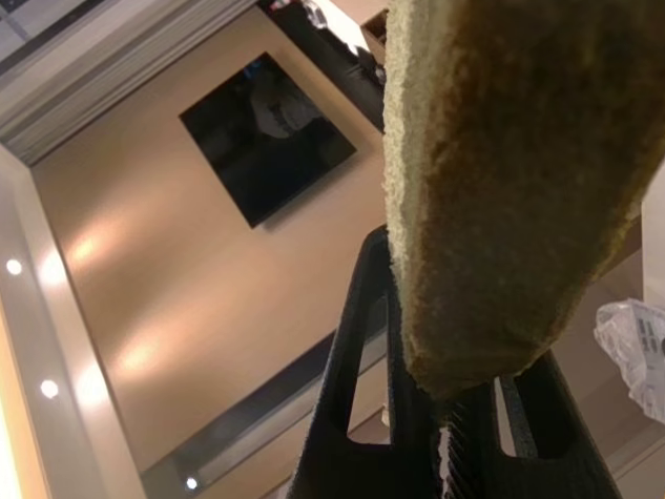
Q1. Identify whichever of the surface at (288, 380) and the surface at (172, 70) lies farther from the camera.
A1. In this photo, of the surface at (288, 380) and the surface at (172, 70), the more distant one is the surface at (172, 70).

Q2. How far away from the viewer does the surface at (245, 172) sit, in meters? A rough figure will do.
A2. Looking through the camera, the surface at (245, 172) is about 4.0 m away.

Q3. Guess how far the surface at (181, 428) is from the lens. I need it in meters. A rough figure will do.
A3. The camera is separated from the surface at (181, 428) by 3.3 m.

